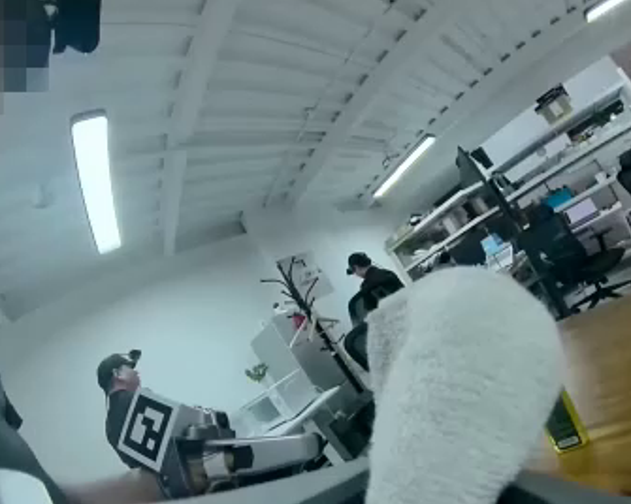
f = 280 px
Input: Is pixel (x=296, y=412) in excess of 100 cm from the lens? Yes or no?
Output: Yes.
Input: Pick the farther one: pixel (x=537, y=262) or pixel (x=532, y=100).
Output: pixel (x=532, y=100)
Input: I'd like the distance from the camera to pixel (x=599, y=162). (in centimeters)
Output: 285
